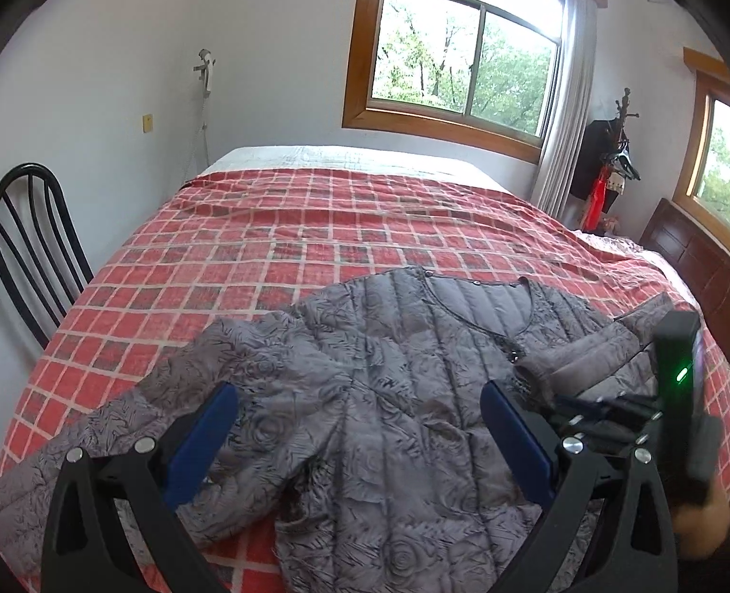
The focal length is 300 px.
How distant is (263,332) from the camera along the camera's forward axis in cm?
26.5

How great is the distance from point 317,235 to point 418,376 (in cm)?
28.8

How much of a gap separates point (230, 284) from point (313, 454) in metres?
0.249

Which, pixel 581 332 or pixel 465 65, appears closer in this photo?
pixel 581 332

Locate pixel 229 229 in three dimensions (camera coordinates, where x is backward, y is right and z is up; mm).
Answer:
(-457, -231, 117)

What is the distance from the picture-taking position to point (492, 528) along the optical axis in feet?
0.473

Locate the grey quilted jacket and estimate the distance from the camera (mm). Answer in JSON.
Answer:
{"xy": [383, 372], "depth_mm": 253}

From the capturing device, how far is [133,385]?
0.217 metres

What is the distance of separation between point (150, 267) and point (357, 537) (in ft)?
1.445

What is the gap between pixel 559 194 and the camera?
1776 millimetres

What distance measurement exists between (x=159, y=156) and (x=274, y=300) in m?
1.461

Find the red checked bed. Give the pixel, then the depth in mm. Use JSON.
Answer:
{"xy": [287, 238], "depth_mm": 439}

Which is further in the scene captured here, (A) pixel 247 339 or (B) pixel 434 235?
(B) pixel 434 235

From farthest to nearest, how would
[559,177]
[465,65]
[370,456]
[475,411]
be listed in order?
[559,177], [465,65], [475,411], [370,456]

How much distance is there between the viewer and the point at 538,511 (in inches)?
5.89

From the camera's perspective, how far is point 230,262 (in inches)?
15.09

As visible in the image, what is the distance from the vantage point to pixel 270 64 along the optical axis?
4.104 ft

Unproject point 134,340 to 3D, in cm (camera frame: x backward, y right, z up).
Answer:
(-25.9, -26.4, -4.8)

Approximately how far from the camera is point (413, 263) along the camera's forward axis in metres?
0.421
